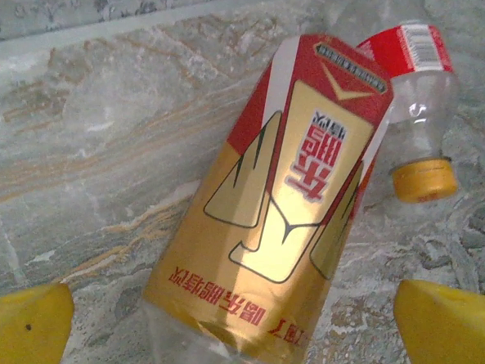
the orange cap at pixel 422,181 lateral side relative to the gripper - Right
gripper lateral delta to the small bottle at pixel 382,19 - 3 inches right
the small bottle at pixel 382,19 vertical displacement from gripper boresight, wrist camera - 3 inches up
gripper advance to level with the orange cap at pixel 422,181 - 3 inches
